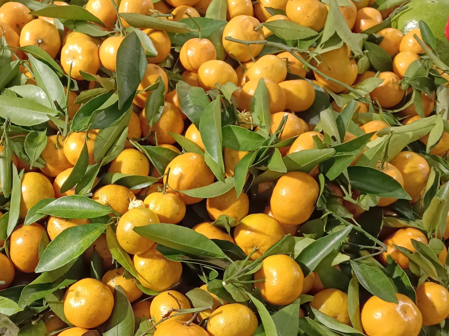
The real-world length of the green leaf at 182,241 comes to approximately 8 cm.
